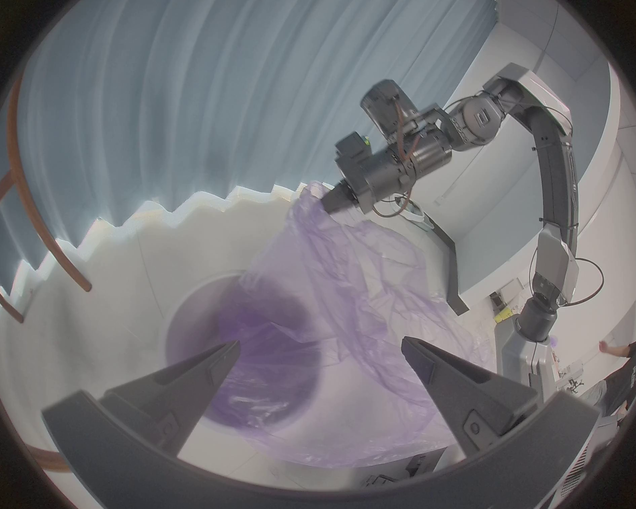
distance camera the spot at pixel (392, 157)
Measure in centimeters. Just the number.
18.0
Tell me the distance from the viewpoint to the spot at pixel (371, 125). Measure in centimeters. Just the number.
90.8
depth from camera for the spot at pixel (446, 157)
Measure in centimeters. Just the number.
17.0
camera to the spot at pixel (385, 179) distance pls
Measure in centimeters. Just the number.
18.6
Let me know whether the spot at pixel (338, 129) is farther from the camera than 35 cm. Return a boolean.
true
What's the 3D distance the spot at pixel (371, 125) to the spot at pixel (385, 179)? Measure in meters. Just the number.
1.045
